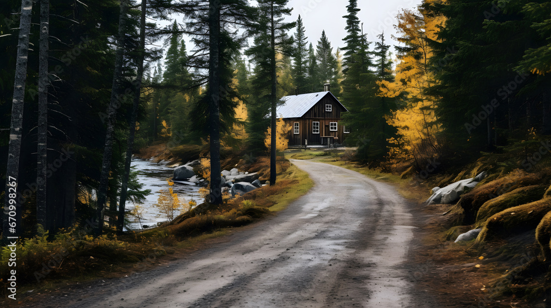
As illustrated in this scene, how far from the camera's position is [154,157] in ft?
214

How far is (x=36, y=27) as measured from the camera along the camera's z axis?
1372 centimetres

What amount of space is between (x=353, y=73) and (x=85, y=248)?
3134cm

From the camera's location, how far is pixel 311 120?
5191 centimetres

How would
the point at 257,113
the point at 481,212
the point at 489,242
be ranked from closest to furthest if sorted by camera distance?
the point at 489,242 → the point at 481,212 → the point at 257,113

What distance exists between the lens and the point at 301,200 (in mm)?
19734

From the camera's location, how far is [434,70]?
818 inches

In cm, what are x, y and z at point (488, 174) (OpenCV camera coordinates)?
(796, 77, 1396)

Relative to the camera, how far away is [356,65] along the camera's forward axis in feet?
119

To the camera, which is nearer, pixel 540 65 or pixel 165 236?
pixel 540 65

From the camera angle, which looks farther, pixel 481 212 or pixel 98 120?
pixel 98 120

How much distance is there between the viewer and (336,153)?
44000 millimetres

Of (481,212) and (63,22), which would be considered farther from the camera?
(63,22)

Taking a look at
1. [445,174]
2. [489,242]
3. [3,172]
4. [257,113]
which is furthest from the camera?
[257,113]

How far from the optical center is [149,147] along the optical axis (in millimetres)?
71625

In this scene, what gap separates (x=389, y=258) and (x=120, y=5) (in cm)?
1346

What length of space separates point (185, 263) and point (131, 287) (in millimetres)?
2112

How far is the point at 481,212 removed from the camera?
1076 centimetres

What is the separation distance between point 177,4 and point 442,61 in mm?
12535

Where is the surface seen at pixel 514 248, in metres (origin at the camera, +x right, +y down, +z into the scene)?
(5.08, 2.01, 7.94)

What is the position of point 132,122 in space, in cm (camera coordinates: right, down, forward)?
(-665, -145, 1738)

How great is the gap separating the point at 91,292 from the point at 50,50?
9928 mm

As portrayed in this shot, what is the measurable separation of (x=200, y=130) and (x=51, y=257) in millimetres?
11796
